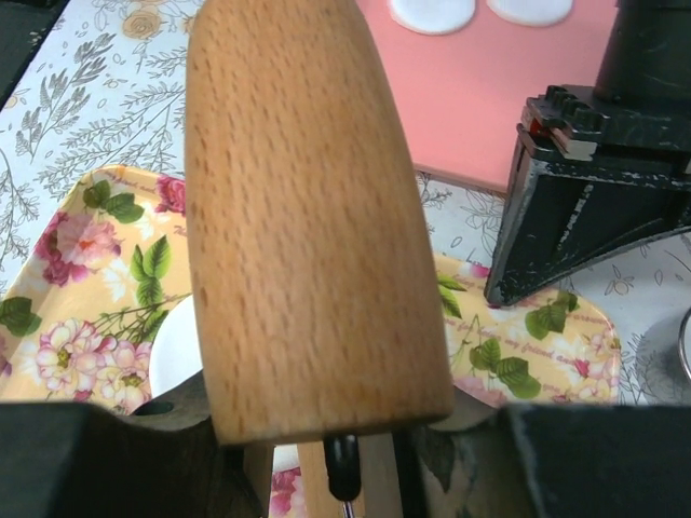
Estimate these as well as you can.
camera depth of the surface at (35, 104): 29.2 centimetres
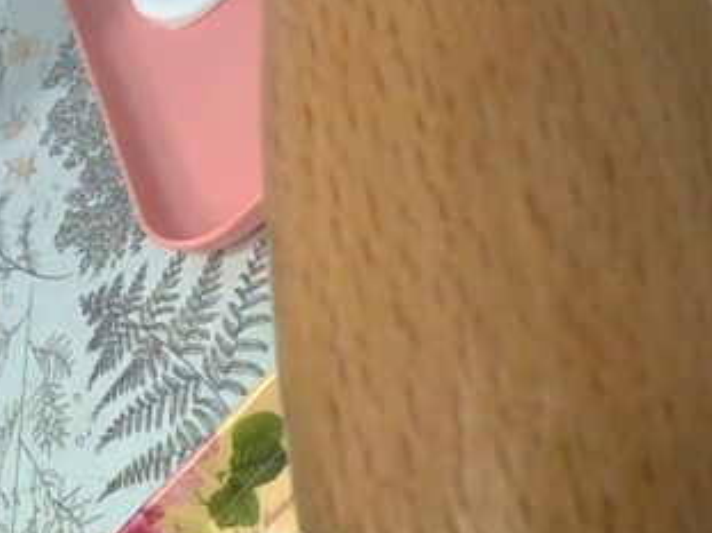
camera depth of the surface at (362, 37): 7.7 centimetres
